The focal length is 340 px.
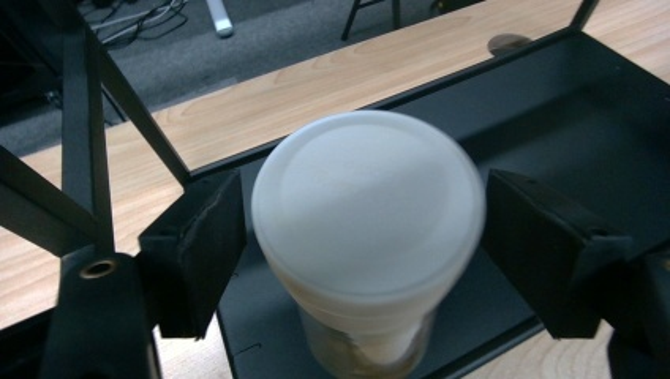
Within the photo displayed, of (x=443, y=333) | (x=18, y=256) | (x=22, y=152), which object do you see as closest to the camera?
(x=443, y=333)

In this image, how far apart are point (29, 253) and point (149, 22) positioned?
1817mm

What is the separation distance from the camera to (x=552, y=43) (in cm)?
37.7

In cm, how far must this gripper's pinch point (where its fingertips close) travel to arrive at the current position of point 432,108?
24.7

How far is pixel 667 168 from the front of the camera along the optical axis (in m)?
0.27

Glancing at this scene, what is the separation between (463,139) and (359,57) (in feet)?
0.62

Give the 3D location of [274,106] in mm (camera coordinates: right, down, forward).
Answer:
(-68, -94, 385)

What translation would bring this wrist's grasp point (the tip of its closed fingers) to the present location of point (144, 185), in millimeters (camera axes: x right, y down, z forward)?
(-194, -6, 218)

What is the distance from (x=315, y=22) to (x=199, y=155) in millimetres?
1526

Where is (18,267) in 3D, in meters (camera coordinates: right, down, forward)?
(-0.263, 0.064, 0.283)

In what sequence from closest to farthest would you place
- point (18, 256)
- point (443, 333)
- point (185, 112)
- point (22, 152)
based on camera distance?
point (443, 333) → point (18, 256) → point (185, 112) → point (22, 152)

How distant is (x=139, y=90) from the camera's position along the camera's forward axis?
1440 mm

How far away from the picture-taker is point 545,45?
0.38 m

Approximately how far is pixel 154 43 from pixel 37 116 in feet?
1.92

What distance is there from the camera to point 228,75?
1.47 meters

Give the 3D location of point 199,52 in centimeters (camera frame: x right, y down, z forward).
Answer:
(-62.0, -63.0, 156.8)

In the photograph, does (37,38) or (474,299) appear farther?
(37,38)

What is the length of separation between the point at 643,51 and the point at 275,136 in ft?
1.42

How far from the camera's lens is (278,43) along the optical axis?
1583mm

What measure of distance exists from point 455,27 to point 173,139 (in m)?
0.38

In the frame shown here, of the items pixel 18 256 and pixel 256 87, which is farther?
pixel 256 87

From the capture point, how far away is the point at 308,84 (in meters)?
0.40

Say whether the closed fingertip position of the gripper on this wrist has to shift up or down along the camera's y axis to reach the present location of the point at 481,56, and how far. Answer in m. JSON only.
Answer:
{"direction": "up", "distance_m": 0.166}

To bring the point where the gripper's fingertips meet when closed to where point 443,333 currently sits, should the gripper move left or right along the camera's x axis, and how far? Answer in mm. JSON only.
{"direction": "right", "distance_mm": 60}

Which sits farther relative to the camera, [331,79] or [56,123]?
[56,123]

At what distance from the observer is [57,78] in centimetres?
132.5

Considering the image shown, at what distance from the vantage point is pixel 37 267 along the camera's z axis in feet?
0.92
